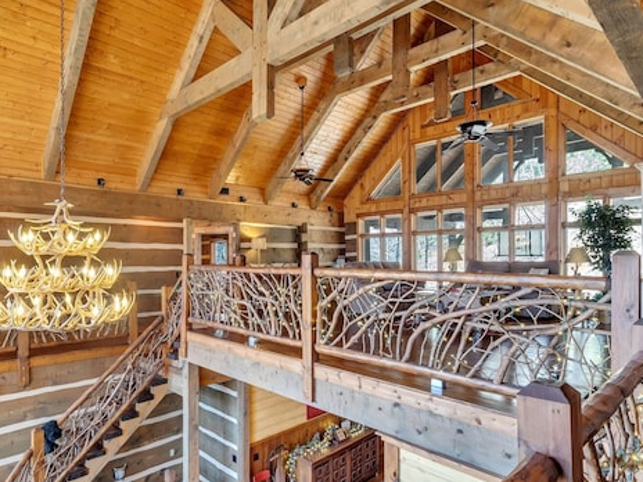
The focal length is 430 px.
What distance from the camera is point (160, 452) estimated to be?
7077 millimetres

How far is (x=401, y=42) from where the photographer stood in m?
7.49

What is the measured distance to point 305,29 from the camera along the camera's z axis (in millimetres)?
4638

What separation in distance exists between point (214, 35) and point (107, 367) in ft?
17.7

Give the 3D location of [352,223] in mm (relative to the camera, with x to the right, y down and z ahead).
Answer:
(800, -434, 11825)

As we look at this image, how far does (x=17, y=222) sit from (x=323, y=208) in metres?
7.03

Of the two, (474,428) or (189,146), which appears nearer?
(474,428)

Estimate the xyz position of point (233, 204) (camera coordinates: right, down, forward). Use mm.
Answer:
(-1890, -756, 9036)

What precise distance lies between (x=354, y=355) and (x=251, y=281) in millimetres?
1784

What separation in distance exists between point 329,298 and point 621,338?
2011 mm

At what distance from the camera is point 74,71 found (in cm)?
554

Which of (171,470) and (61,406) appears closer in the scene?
(61,406)

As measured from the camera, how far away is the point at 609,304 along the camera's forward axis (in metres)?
2.61

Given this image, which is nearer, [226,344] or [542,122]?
[226,344]

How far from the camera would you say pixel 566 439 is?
109 centimetres

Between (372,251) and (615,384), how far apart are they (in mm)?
9844

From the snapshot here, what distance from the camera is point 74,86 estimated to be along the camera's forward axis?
571 centimetres

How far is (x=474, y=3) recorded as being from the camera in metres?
3.10

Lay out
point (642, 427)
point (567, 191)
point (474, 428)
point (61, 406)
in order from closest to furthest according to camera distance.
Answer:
point (642, 427) → point (474, 428) → point (61, 406) → point (567, 191)

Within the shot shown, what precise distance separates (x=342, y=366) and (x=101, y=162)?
18.4 ft

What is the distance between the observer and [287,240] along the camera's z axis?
1074 cm

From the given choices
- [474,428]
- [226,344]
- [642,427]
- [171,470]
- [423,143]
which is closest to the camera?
[642,427]

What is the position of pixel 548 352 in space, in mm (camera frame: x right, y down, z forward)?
(1311, 660, 2580)
